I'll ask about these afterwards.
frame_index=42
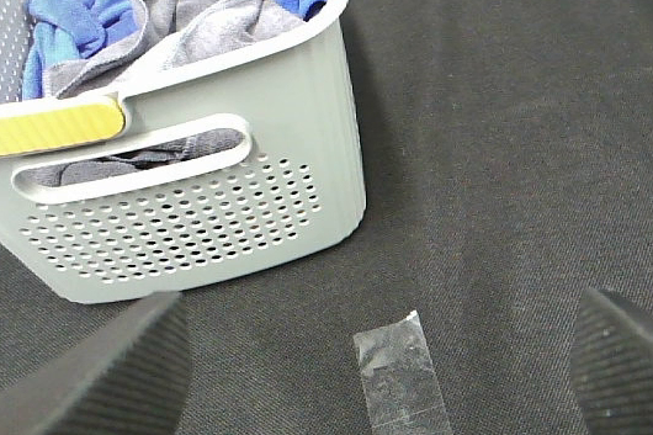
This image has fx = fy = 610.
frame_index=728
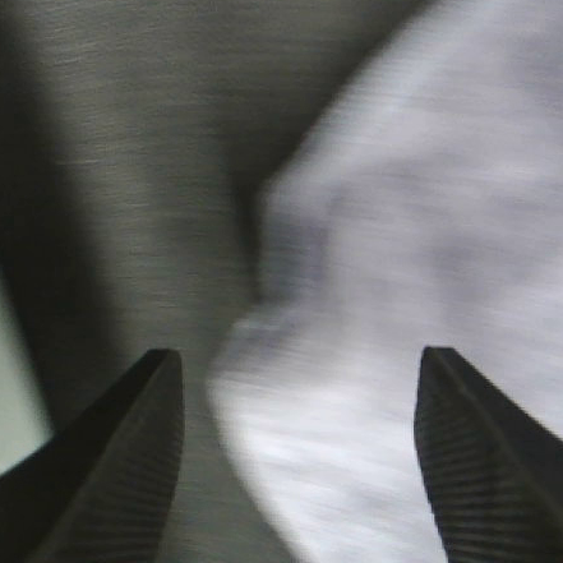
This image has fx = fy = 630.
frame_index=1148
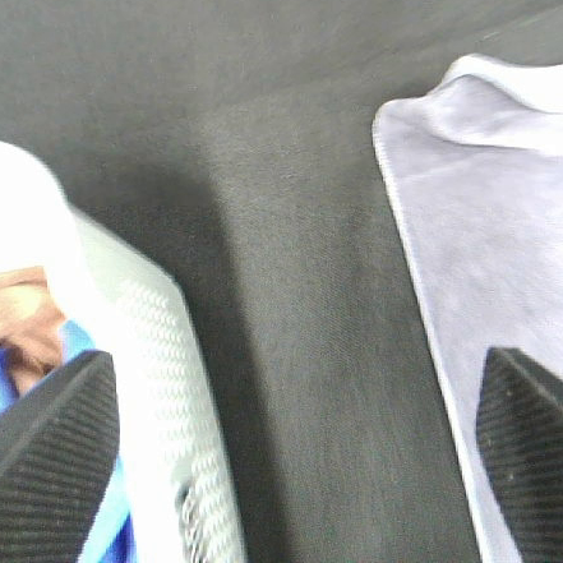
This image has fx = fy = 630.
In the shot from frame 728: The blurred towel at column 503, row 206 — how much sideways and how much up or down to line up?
The offset is 53mm to the right and 21mm up.
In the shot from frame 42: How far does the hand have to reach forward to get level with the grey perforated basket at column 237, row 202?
About 235mm, forward only.
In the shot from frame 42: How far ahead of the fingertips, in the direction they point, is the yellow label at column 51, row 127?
170mm from the fingertips.
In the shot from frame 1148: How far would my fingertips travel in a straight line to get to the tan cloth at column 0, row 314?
That's about 341mm.
